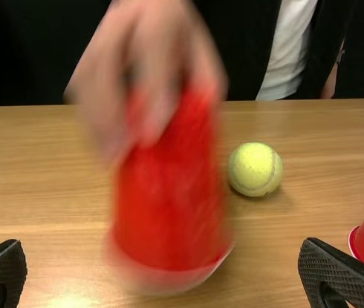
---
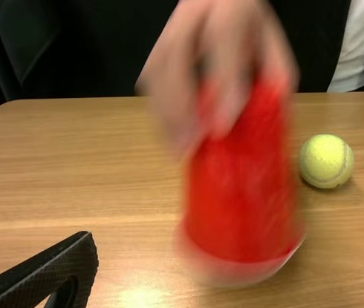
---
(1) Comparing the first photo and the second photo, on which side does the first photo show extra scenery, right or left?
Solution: right
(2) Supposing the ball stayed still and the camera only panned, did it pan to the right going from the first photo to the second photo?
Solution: no
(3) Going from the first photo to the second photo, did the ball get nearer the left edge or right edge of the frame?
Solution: right edge
